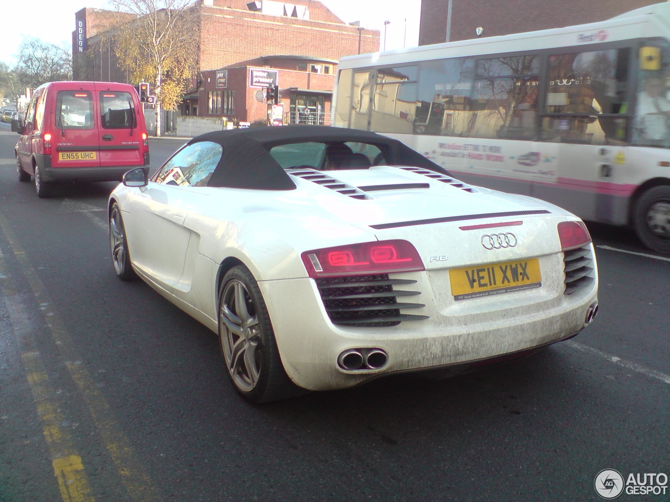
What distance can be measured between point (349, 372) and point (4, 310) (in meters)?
3.34

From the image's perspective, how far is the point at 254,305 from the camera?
3.08 m

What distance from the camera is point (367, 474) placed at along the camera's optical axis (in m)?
2.67

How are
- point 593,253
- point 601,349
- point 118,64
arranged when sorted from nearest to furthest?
point 593,253 → point 601,349 → point 118,64

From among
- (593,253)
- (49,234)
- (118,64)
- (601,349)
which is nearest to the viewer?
(593,253)

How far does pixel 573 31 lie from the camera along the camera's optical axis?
9038 mm

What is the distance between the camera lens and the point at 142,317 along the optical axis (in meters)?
4.85

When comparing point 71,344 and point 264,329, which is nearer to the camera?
point 264,329

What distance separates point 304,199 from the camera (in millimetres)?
3434

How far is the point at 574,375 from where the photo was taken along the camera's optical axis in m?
3.71

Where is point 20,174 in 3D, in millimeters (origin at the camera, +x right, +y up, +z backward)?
(-6929, 1688, -14624)

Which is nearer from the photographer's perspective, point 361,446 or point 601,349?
point 361,446

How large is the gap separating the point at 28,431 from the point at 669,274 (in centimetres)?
592

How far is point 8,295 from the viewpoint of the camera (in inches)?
213

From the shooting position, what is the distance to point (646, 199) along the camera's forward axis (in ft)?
26.0

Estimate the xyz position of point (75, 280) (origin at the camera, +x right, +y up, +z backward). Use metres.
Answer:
(-2.31, -0.27, -5.92)

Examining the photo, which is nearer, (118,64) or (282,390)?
(282,390)

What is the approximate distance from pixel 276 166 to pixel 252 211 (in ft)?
1.39

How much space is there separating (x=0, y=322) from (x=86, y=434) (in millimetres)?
2071

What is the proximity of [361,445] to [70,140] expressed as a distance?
10321 mm

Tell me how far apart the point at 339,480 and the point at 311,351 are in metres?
0.54

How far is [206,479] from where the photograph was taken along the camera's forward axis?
2647 millimetres

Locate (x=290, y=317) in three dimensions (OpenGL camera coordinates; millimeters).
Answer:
(-195, -290, -2883)
